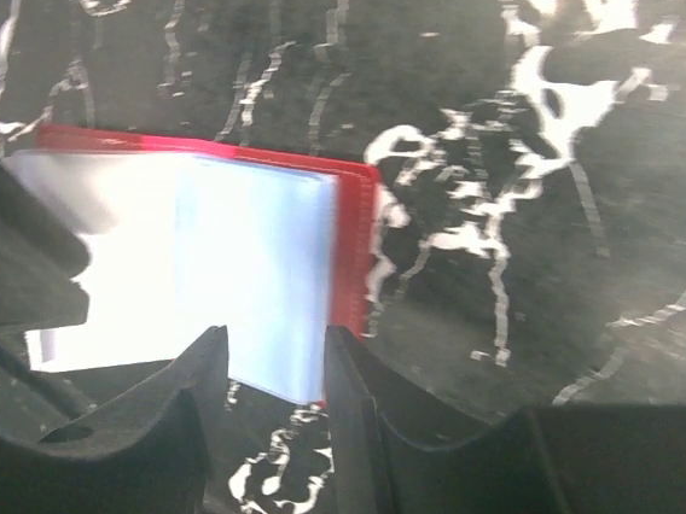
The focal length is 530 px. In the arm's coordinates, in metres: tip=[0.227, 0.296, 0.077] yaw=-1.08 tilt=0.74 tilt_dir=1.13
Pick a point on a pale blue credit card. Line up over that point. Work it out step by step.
Pale blue credit card: at (254, 209)
Spot straight below the gripper: (345, 281)
Gap right in the picture ≈ -0.034 m
Gap up in the picture ≈ 0.026 m
Picture right, in the arm's axes = (cos(yaw), sin(yaw)) = (cos(-1.08), sin(-1.08)) = (0.471, -0.882)
Picture up, in the arm's axes = (-sin(yaw), cos(yaw)) = (0.882, 0.471)
Move = gap right × picture right + gap up × picture up = -0.034 × (0.471, -0.882) + 0.026 × (0.882, 0.471) = (0.007, 0.042) m
New position = tip + move = (0.227, 0.296) + (0.007, 0.042) = (0.234, 0.338) m
Length of the move = √(0.007² + 0.042²) = 0.043 m
Lined up before the move (within 0.02 m)? 0.043 ≥ 0.02, so no
